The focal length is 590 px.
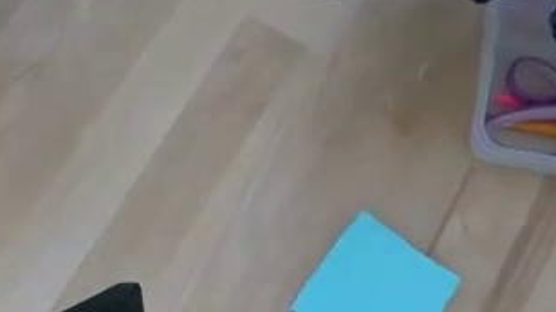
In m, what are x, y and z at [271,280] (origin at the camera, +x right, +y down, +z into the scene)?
(-0.004, 0.079, 0.364)

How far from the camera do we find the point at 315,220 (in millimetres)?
376

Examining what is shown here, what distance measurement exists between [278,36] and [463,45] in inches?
5.13

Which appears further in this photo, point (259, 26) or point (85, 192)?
point (259, 26)

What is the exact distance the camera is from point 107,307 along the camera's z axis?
0.093 meters

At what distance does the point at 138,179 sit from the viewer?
38.6 cm

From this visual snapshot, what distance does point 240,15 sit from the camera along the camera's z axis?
0.424 metres

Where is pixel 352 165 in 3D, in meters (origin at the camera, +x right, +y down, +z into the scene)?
(0.050, 0.007, 0.389)

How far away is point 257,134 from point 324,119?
46 millimetres

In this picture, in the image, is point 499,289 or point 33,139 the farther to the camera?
point 33,139

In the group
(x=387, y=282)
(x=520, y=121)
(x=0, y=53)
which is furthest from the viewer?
(x=0, y=53)

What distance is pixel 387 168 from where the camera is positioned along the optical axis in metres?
0.388

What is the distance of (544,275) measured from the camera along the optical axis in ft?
1.195

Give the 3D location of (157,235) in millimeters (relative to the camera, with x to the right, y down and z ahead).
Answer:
(-76, 51, 374)

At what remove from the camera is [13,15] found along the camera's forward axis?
16.73 inches

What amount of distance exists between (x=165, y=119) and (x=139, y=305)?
0.299 metres

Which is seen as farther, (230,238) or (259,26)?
(259,26)

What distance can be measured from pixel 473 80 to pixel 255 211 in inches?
7.01

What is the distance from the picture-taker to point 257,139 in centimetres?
39.5

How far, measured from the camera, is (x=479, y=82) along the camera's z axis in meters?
0.389

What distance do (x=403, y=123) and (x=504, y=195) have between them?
83mm

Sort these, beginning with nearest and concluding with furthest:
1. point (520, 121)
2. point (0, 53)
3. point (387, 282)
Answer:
point (387, 282) → point (520, 121) → point (0, 53)

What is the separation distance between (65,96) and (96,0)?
0.075 meters
